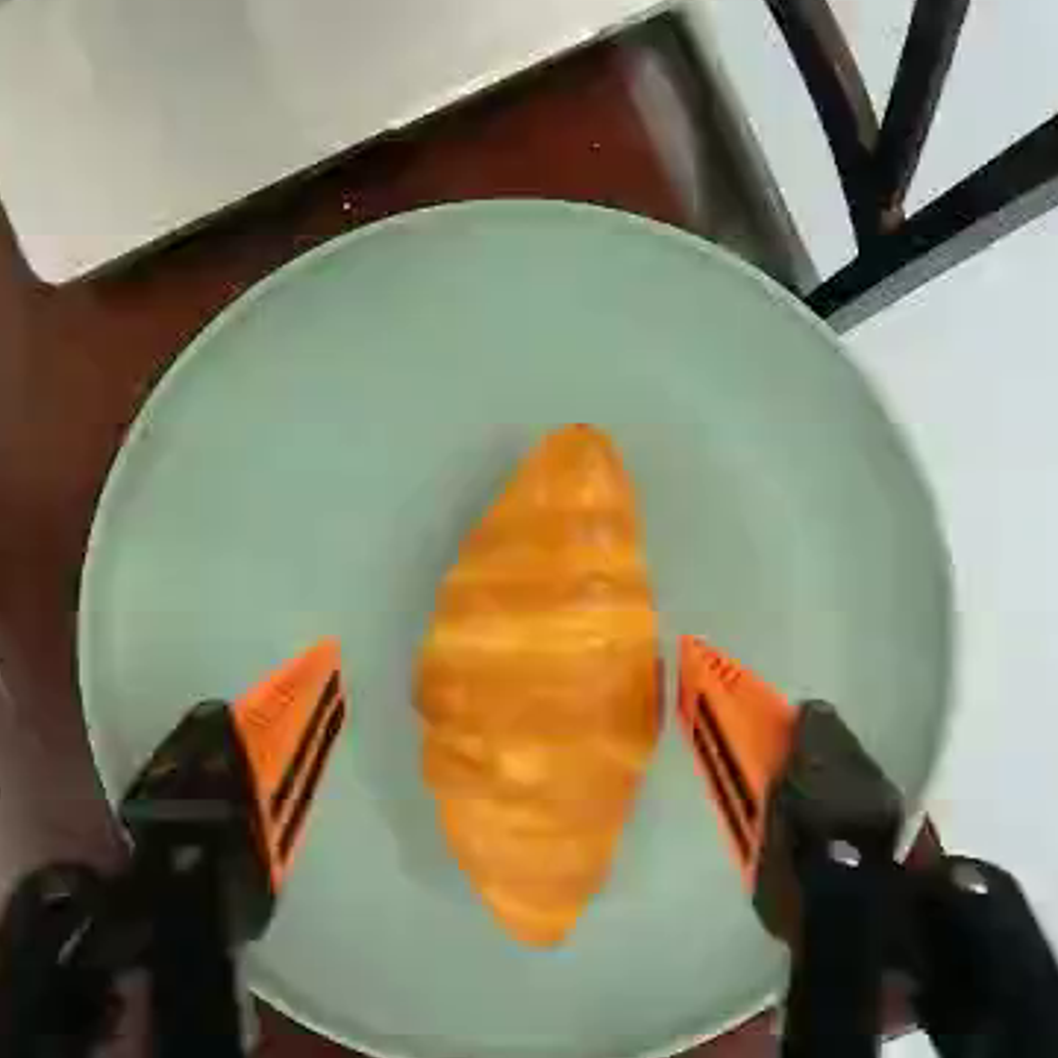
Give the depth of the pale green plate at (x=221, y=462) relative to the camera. 208 millimeters
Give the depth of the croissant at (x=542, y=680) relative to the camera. 172 millimeters
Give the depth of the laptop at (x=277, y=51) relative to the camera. 210 millimeters
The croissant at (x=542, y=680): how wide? 64 millimeters
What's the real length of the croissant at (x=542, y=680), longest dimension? 137 millimeters
